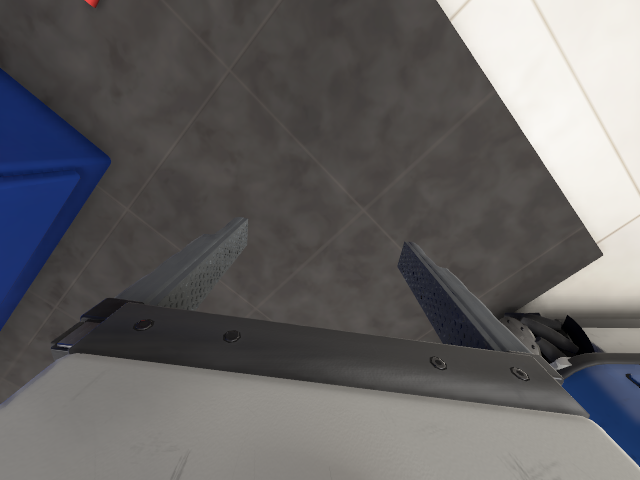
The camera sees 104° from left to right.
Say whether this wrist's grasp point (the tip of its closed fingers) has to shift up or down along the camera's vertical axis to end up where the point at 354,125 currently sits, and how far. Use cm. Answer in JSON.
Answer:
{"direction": "up", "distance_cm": 15.3}

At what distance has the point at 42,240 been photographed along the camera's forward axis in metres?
0.36

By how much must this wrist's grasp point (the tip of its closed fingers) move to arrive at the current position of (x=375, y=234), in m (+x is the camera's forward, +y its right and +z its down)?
(0.173, 0.081, -0.011)

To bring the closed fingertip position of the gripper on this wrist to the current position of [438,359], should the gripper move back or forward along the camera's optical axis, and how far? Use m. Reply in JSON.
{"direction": "back", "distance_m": 0.137}

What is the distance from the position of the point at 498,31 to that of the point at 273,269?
42.8 centimetres

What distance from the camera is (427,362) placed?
0.07 meters

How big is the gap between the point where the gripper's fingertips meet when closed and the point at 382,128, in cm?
20.7

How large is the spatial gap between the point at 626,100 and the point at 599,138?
0.05 metres

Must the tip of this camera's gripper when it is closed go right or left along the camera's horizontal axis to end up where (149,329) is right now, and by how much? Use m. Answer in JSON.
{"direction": "left", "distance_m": 0.050}

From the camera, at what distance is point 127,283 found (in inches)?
16.50

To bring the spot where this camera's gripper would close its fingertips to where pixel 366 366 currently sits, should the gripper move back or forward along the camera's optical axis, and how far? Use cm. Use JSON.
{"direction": "back", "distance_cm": 14.2}

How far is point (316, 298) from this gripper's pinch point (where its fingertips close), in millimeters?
238

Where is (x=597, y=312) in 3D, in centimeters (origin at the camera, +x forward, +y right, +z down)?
(43.7, 48.8, 12.7)

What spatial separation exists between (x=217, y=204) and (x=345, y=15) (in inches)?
11.27

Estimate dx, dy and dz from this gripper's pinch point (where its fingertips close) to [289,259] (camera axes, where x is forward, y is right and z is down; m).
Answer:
(0.191, -0.053, 0.029)

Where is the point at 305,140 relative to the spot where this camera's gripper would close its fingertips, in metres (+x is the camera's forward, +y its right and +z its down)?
(0.127, -0.024, -0.137)

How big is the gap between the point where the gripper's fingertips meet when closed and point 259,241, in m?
0.20

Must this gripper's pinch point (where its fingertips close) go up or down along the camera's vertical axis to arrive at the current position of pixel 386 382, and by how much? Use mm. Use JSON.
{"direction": "down", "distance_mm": 33}

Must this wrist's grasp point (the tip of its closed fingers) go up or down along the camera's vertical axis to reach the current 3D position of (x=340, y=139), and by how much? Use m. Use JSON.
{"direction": "up", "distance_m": 0.138}

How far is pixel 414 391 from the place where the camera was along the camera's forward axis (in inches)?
2.40
